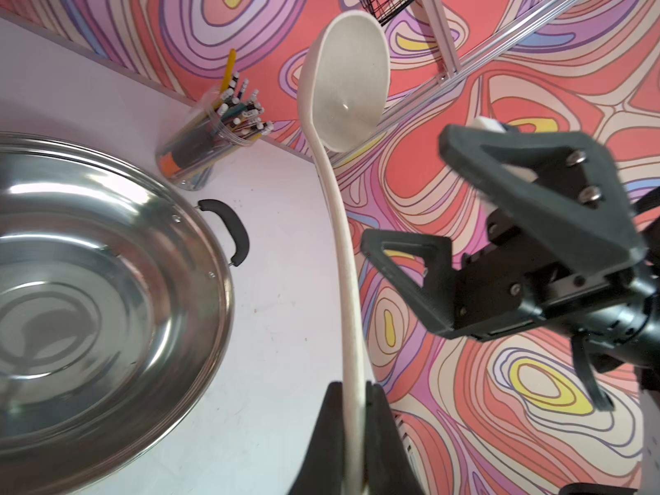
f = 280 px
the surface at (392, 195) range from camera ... 794 mm.
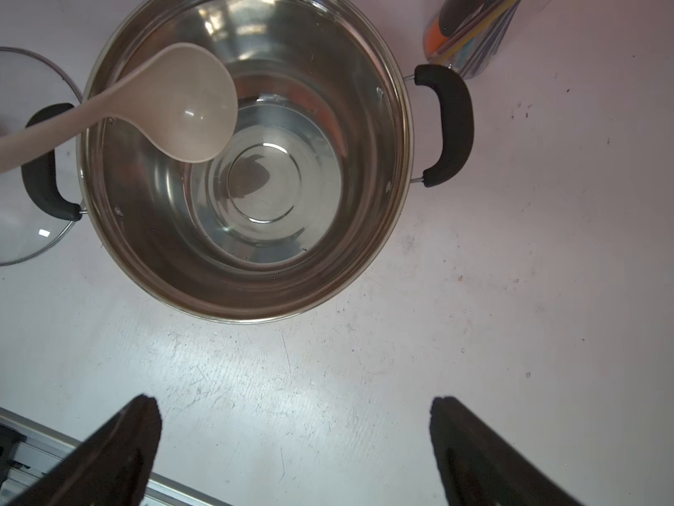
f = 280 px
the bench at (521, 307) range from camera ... 366 mm.
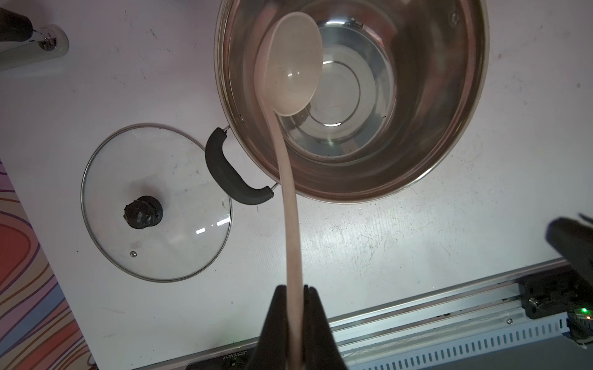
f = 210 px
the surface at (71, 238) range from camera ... 354 mm.
